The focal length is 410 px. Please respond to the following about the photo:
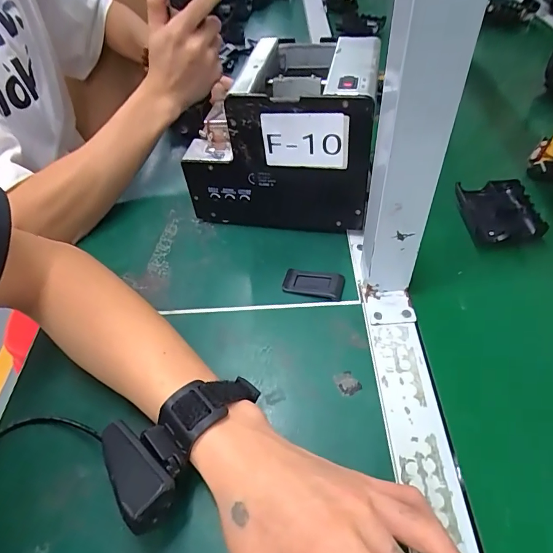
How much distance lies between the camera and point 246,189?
41.5cm

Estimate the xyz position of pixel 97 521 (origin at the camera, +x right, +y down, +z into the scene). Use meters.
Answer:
(-0.118, 0.162, 0.274)

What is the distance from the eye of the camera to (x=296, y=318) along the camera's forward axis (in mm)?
371

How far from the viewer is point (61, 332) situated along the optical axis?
32.7 cm

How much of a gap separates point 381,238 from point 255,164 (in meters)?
0.142

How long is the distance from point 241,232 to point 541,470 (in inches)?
26.74

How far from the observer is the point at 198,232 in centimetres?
45.4

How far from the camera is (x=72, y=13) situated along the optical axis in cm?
67.5

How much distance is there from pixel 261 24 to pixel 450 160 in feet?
2.216

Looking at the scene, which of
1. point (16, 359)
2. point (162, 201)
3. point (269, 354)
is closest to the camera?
point (269, 354)

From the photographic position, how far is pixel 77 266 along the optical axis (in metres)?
0.347

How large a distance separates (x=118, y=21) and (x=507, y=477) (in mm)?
1049

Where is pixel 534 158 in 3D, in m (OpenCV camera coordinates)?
(0.296, -0.135, 0.474)

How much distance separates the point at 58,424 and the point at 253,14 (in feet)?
3.406

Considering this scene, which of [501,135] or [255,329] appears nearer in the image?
[255,329]

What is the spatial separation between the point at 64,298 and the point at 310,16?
0.958m

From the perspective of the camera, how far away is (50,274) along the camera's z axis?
1.082 feet

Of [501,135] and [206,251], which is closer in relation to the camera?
[206,251]

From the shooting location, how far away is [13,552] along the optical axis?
266mm

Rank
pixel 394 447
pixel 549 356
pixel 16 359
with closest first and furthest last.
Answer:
pixel 394 447 → pixel 549 356 → pixel 16 359

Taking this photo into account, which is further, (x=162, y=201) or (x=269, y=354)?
(x=162, y=201)

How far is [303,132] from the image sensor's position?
352 millimetres

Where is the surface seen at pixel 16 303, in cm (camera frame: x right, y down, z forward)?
(-20.5, 2.2, 32.7)
